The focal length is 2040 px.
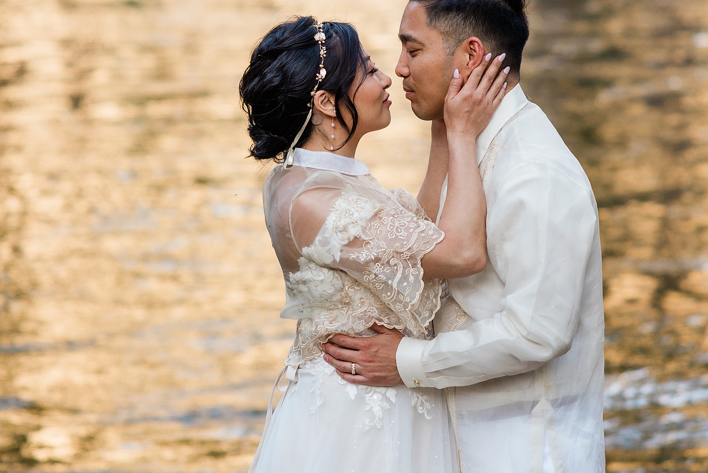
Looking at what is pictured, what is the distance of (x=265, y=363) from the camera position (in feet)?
49.7

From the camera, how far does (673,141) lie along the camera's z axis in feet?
81.0

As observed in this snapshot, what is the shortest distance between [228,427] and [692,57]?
2031 cm

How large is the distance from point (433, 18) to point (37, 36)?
1159 inches

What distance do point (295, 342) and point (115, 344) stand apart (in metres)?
8.94

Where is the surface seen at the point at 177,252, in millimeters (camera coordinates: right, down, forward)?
(-1635, 152, 18959)

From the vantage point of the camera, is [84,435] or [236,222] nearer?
[84,435]

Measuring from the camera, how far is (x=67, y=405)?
14057 mm

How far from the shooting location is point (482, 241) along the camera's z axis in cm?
609

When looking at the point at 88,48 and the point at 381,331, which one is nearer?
the point at 381,331

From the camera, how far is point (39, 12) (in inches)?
1519

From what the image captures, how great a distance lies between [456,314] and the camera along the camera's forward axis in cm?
657

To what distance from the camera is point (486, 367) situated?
5988 millimetres

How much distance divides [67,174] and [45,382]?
859 cm

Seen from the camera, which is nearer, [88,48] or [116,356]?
[116,356]

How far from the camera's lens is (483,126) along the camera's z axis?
643cm

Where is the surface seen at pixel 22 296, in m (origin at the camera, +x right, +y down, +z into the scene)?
(-2.81, 0.51, 17.32)

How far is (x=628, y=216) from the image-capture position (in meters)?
20.2

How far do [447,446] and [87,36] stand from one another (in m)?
29.4

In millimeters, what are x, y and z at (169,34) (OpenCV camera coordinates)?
(-3189, -3506, 35418)

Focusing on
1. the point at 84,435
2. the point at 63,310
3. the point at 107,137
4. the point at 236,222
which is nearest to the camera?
the point at 84,435

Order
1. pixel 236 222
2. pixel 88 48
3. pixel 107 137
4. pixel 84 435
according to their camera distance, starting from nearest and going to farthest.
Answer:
pixel 84 435
pixel 236 222
pixel 107 137
pixel 88 48

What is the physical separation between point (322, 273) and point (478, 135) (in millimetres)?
660
